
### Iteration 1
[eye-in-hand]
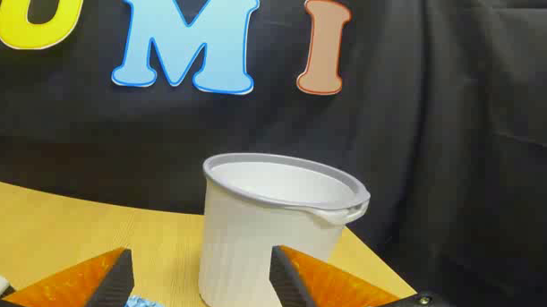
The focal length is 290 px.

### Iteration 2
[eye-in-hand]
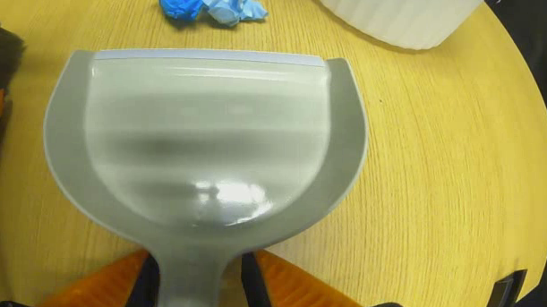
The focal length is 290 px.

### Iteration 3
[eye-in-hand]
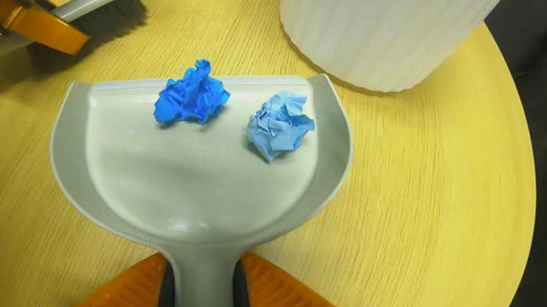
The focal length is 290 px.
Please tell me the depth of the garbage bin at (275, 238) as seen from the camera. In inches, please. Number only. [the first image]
11.9
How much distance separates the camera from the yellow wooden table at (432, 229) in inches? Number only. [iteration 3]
8.3
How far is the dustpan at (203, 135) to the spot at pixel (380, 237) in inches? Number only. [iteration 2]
5.8
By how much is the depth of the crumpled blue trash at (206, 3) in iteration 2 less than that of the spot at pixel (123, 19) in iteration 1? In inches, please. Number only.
15.3
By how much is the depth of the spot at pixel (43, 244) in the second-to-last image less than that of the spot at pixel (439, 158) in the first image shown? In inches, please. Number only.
28.2
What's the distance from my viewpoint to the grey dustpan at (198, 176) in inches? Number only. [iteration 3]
7.2
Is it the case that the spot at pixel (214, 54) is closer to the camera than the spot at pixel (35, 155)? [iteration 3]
Nope.
